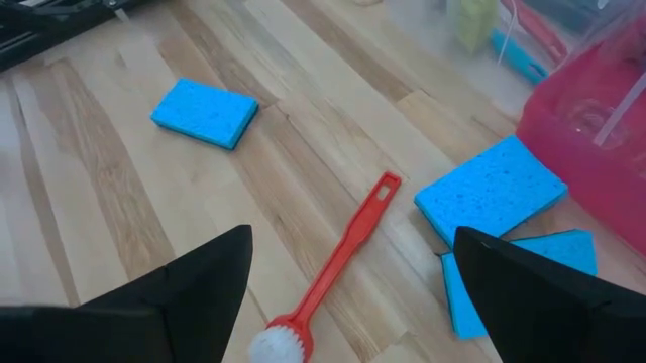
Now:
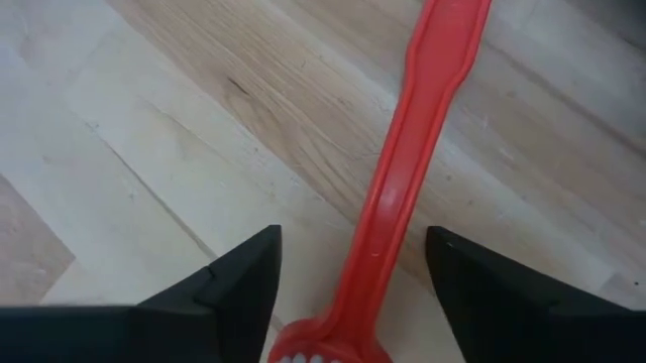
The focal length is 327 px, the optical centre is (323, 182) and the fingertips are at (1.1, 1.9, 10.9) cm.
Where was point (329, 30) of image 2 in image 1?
[320, 206]
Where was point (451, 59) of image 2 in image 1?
[358, 234]
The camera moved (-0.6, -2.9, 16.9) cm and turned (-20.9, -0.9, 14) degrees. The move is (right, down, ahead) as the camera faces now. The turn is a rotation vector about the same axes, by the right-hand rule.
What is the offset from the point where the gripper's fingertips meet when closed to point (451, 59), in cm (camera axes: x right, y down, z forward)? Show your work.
In image 1: (358, 234)
Lens distortion: small
Corrected for the turn = (358, 234) rotated by (20.9, 0.9, -14) degrees = (361, 104)
Disparity in x = 361 - 451 = -90 px
Pixels from centre = 361 - 323 = 38 px
Depth = (focal length * move right - pixels from centre * move ahead) / disparity = (327 * (-0.6) - 38 * 16.9) / (-90) = (-196.2 - 642.2) / (-90) = -838.4 / (-90) = 9.3 cm
Right of the camera = (x - centre x) * depth / focal length = (451 - 323) * 9.3 / 327 = 3.6 cm
Down from the camera = (y - centre y) * depth / focal length = (59 - 182) * 9.3 / 327 = -3.5 cm
From the fingertips = (right, down, depth) - fingertips = (3.6, -3.5, 9.3) - (1.1, 1.9, 10.9) = (2.5, -5.4, -1.6) cm
Would the fingertips close on that exact spot? no
